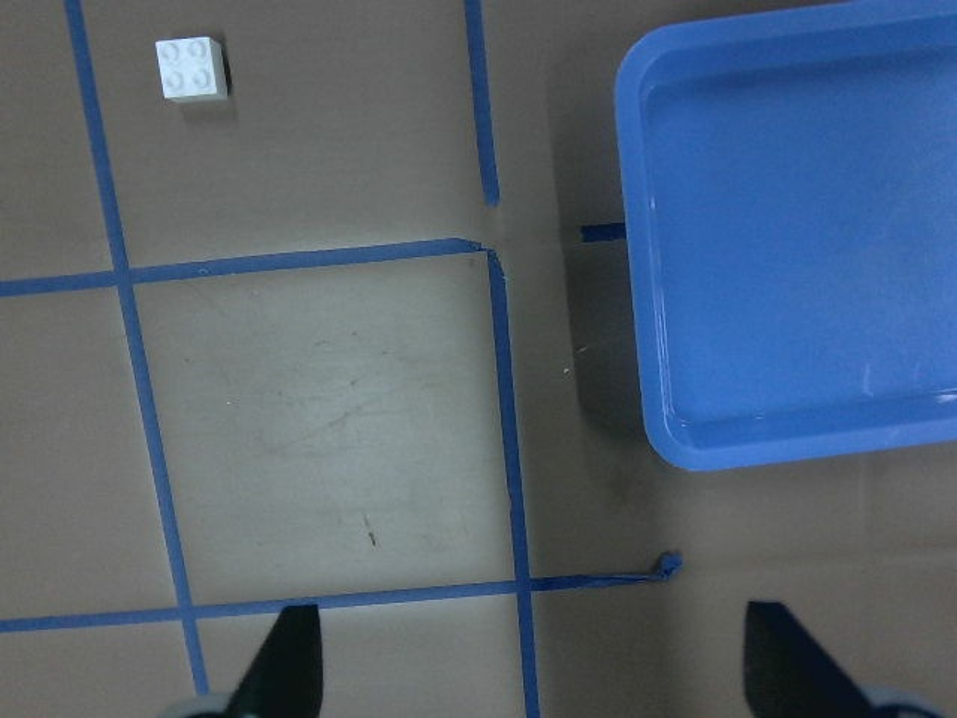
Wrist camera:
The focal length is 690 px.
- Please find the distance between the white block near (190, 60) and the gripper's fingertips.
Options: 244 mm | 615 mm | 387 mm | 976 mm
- 387 mm
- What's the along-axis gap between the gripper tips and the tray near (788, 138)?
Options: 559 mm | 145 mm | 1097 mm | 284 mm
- 284 mm
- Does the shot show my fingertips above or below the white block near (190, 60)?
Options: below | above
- below
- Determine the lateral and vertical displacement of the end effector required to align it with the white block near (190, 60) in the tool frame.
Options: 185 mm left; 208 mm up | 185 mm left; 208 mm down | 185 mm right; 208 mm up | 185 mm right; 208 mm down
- 185 mm left; 208 mm up
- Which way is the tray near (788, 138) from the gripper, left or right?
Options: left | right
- right
